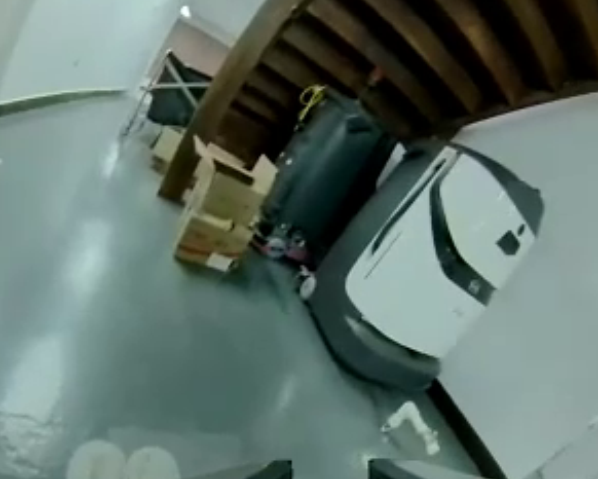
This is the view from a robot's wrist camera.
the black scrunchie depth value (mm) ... No black scrunchie in view
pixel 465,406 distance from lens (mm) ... 1234
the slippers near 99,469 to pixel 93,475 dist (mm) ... 19
